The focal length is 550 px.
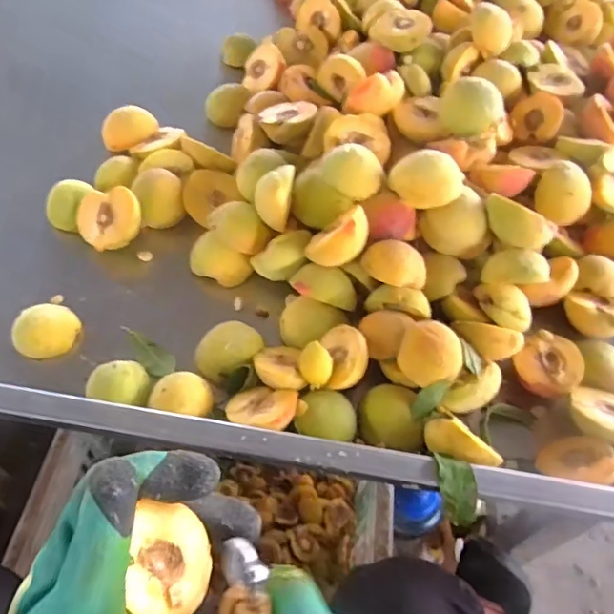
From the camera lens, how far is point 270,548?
62.6 cm

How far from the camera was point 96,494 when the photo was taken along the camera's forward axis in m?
0.238

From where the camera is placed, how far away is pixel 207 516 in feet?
0.953

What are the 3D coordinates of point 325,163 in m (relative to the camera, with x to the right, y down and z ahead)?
(0.018, -0.141, 0.540)

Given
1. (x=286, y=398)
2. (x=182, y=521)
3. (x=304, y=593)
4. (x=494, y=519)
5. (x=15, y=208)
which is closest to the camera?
(x=304, y=593)

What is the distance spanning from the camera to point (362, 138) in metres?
0.575

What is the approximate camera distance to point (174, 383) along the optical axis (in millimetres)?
467

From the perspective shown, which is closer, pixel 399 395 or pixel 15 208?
pixel 399 395

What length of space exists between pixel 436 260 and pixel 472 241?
3.9 centimetres

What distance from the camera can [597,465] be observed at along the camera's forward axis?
433 mm

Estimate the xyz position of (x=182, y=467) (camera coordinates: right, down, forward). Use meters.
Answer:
(-0.062, 0.080, 0.275)

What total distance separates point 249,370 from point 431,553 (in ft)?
1.558

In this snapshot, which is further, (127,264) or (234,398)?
(127,264)

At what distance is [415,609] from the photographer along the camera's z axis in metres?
0.370

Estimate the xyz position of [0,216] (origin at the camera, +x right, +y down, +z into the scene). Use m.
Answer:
(-0.342, -0.100, 0.613)

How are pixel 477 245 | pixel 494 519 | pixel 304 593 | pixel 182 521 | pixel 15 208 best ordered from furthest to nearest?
pixel 494 519 → pixel 15 208 → pixel 477 245 → pixel 182 521 → pixel 304 593

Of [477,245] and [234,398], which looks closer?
[234,398]

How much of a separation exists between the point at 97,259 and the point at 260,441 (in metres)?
0.284

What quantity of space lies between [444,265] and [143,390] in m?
0.310

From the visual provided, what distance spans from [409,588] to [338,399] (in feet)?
0.504

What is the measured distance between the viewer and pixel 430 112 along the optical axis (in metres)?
0.612

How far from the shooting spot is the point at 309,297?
0.514m

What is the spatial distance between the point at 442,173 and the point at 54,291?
0.398m
